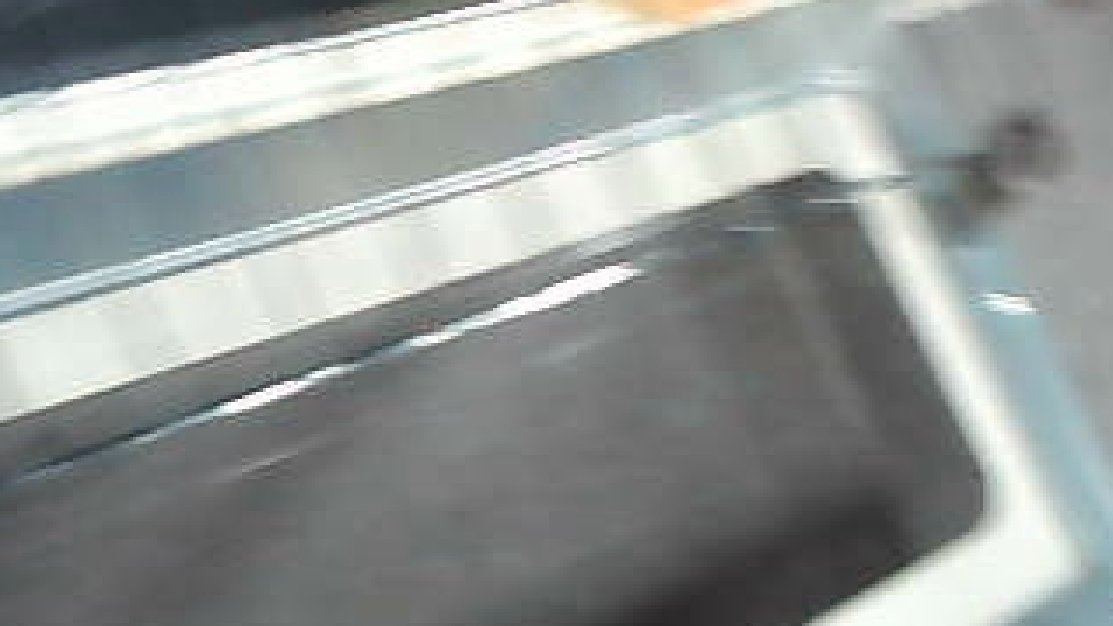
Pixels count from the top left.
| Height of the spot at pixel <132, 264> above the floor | 34 mm |
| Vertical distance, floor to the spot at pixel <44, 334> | 35 mm |
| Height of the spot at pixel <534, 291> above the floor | 0 mm |
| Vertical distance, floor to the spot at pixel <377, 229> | 33 mm |
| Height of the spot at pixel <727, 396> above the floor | 0 mm |
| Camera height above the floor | 285 mm |
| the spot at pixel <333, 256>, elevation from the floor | 33 mm |
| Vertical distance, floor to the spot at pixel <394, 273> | 32 mm |
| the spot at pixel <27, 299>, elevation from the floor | 35 mm |
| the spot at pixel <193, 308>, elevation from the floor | 33 mm |
